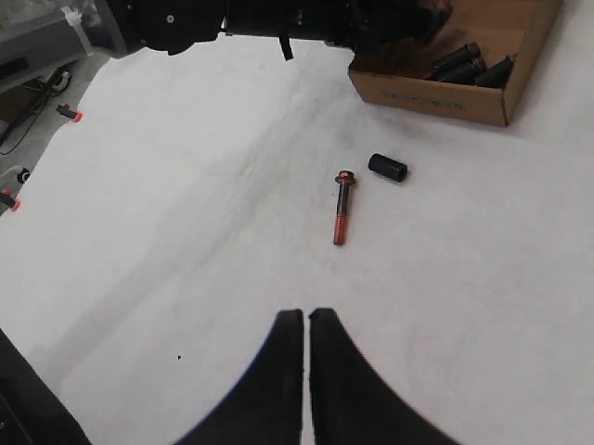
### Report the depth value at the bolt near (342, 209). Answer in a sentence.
The camera is separated from the bolt near (342, 209) by 0.435 m.

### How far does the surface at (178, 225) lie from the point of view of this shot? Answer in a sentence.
In camera coordinates, the surface at (178, 225) has a depth of 0.538 m.

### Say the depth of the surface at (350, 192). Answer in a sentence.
The surface at (350, 192) has a depth from the camera of 0.447 m.

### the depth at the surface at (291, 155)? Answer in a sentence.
The z-distance from the camera to the surface at (291, 155) is 0.505 m.

